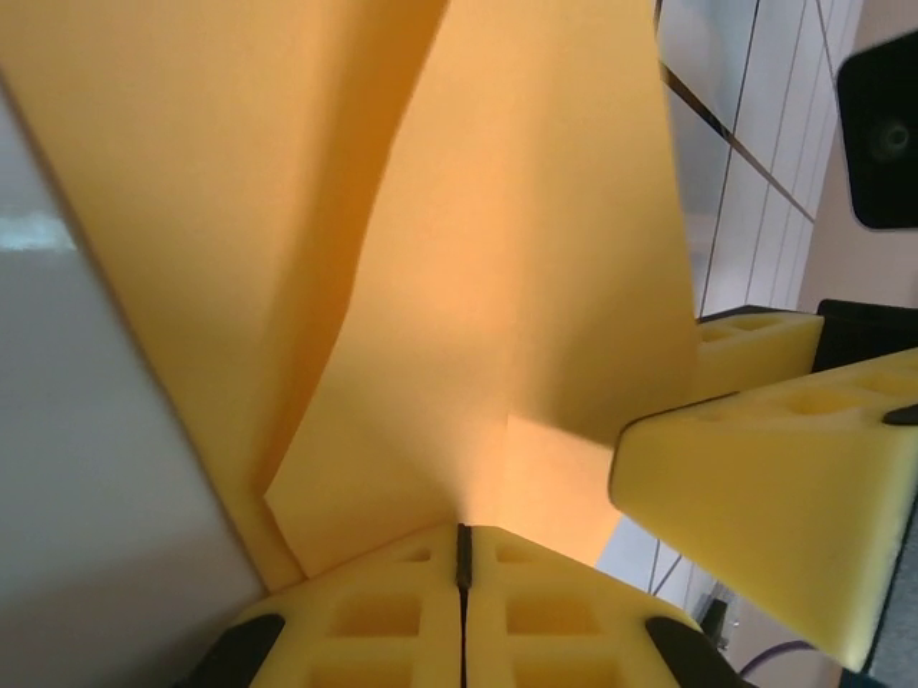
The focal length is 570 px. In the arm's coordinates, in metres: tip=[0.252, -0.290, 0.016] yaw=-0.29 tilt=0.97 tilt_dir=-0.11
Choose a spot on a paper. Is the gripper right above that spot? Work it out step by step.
Paper: at (474, 287)
Where the gripper would land: (426, 536)
Offset right in the image ≈ 0.005 m
Offset up in the image ≈ 0.044 m
Image right, in the arm's axes = (cos(yaw), sin(yaw)) = (cos(-0.29), sin(-0.29)) = (0.958, -0.286)
Image up, in the arm's axes = (-sin(yaw), cos(yaw)) = (0.286, 0.958)
Move = offset right × image right + offset up × image up = 0.005 × (0.958, -0.286) + 0.044 × (0.286, 0.958) = (0.017, 0.041) m
Goal = tip + move = (0.252, -0.290) + (0.017, 0.041) = (0.269, -0.249) m
Length of the move = √(0.017² + 0.041²) = 0.044 m
Lined up (within 0.02 m)? 0.044 ≥ 0.02, so no
